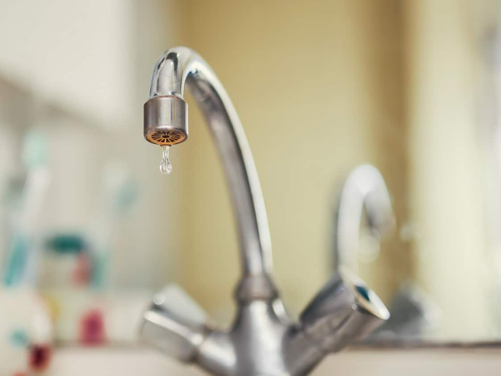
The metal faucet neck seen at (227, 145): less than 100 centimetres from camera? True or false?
true
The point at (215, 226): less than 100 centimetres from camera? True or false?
true
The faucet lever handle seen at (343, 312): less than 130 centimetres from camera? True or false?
true
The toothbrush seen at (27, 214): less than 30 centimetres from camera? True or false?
false
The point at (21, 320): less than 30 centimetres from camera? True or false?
false
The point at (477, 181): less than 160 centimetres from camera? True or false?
true
